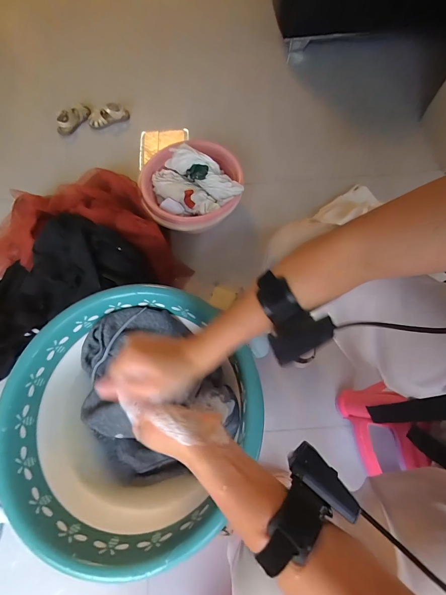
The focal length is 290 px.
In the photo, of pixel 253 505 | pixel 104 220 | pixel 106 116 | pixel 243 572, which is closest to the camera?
pixel 253 505

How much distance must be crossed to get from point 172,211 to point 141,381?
0.700m

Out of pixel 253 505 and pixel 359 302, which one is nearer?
pixel 253 505

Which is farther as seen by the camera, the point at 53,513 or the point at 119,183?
the point at 119,183

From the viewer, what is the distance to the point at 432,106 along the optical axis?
125.0cm

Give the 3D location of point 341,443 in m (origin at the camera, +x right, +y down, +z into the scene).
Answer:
(0.296, 0.365, 0.734)

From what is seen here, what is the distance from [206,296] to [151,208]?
0.306 meters

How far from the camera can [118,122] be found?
3.863 feet

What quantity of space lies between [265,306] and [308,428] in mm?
569

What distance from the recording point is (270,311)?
314mm

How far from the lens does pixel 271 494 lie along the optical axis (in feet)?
0.887

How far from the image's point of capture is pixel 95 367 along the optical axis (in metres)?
0.497

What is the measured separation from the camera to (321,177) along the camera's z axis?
1.148m

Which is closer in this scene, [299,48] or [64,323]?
[64,323]

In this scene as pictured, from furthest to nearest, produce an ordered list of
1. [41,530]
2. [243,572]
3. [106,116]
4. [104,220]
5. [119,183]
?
[106,116], [119,183], [104,220], [41,530], [243,572]

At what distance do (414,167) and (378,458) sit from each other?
1004mm

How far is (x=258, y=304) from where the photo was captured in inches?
12.48

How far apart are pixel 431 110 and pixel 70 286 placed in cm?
160.5

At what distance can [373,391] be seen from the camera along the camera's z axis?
69.9 cm

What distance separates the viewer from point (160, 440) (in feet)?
0.945

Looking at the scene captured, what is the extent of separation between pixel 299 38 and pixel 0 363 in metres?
1.894

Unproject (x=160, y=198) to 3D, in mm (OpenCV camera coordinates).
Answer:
(-198, -317, 932)

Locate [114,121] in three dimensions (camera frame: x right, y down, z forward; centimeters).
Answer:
(-42.9, -69.8, 115.7)
